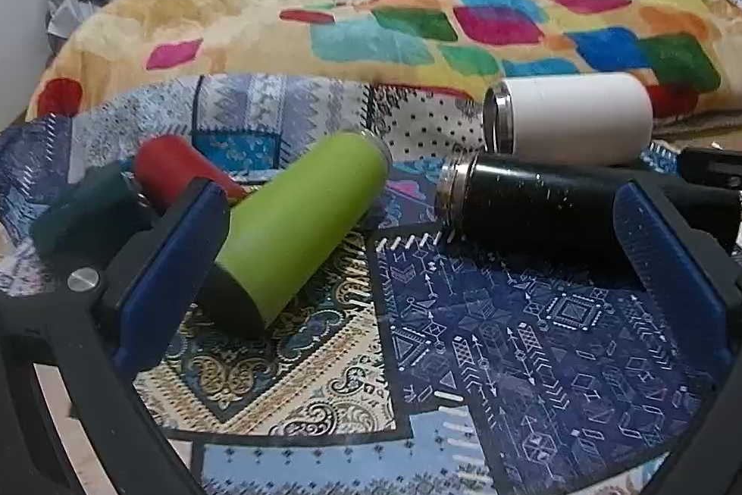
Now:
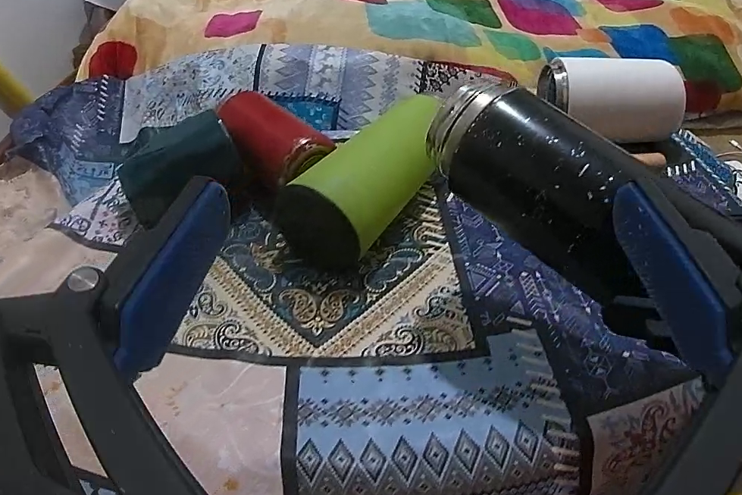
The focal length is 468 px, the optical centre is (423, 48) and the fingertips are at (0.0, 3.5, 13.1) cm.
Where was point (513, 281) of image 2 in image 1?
[445, 348]
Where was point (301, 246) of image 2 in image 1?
[209, 310]
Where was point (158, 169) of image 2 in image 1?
[68, 225]
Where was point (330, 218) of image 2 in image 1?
[227, 285]
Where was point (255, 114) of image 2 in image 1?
[171, 160]
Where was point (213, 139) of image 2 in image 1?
[114, 194]
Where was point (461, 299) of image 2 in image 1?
[382, 370]
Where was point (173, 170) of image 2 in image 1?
[83, 227]
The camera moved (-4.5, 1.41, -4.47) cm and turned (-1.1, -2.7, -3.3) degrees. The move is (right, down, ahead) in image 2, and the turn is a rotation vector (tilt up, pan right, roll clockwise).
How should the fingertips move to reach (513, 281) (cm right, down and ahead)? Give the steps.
In image 1: (445, 348)
Lens distortion: too large to triangulate
Estimated depth ≈ 26.9 cm
Right of the camera ≈ 5.8 cm
Down from the camera ≈ 14.9 cm
From the fingertips = (right, down, depth) - fingertips = (5.8, 14.9, 26.9) - (0.0, 3.5, 13.1) = (5.8, 11.4, 13.8) cm
Between the fingers? no
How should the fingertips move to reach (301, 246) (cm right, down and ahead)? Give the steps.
In image 1: (209, 310)
Lens distortion: too large to triangulate
Estimated depth ≈ 27.5 cm
Right of the camera ≈ -7.9 cm
Down from the camera ≈ 12.8 cm
From the fingertips = (right, down, depth) - fingertips = (-7.9, 12.8, 27.5) - (0.0, 3.5, 13.1) = (-7.9, 9.3, 14.4) cm
Between the fingers? no
